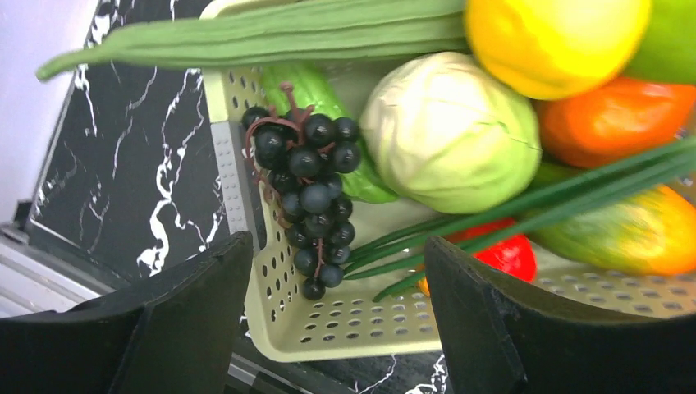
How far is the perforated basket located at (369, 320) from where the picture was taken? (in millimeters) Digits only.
231
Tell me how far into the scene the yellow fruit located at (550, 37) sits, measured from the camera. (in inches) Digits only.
5.3
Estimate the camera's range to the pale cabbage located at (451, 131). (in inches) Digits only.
6.5
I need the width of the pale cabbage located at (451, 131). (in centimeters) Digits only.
9.7
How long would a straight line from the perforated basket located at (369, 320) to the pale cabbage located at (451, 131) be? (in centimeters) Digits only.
13.3
